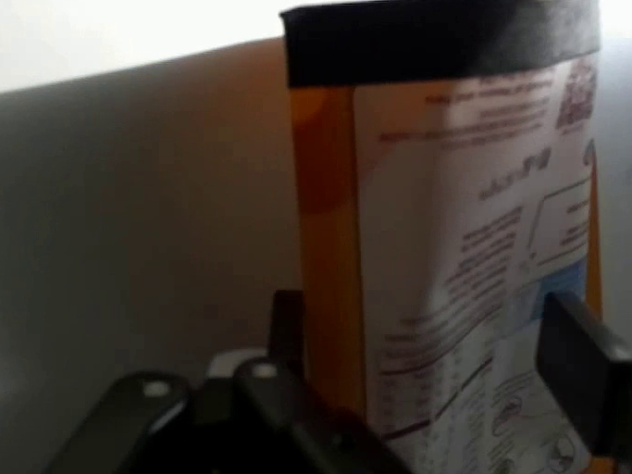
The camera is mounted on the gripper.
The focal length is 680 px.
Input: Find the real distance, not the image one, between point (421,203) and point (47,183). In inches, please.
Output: 3.1 inches
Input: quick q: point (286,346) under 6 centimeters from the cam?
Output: No
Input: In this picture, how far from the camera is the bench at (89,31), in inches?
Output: 5.9 inches
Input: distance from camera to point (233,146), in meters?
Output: 0.171 meters
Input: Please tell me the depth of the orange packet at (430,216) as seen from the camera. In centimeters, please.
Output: 12.4 centimeters
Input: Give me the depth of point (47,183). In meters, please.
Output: 0.144 meters
